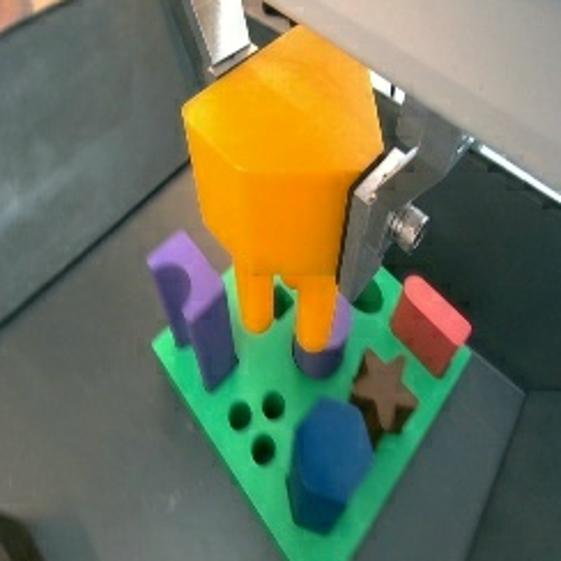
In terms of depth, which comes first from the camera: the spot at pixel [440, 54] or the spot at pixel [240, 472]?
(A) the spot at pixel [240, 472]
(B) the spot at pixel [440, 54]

(B)

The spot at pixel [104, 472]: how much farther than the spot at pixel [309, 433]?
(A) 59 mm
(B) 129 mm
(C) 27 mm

(B)

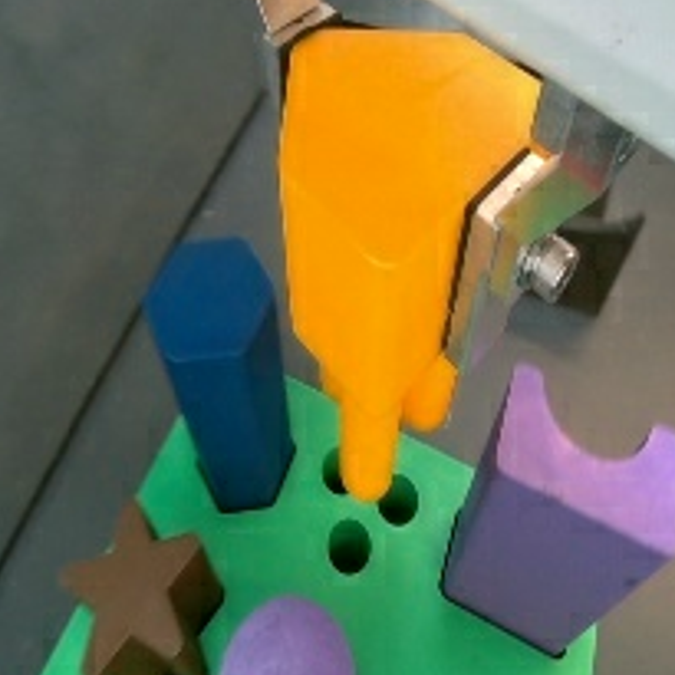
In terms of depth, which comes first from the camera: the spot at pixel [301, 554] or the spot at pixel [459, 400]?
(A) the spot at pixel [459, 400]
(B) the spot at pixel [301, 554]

(B)

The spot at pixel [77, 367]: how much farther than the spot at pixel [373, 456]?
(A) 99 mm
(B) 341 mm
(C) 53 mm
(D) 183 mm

(D)

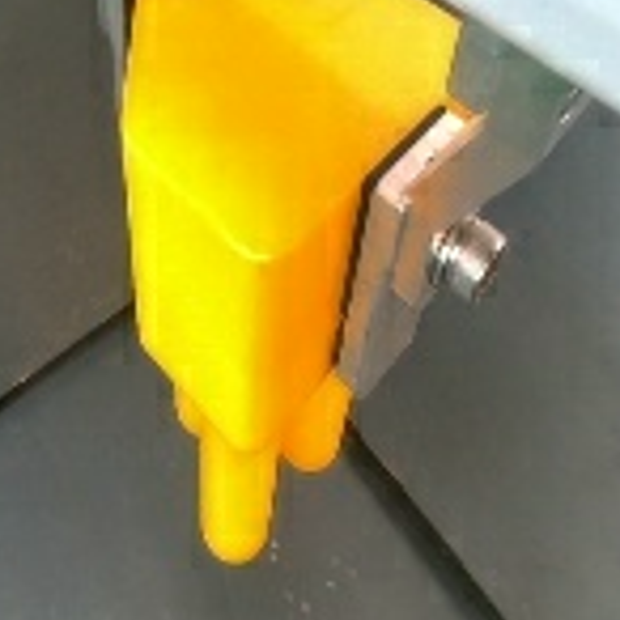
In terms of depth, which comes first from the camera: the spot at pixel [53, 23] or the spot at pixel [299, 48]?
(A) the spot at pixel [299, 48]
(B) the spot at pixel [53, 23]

(A)

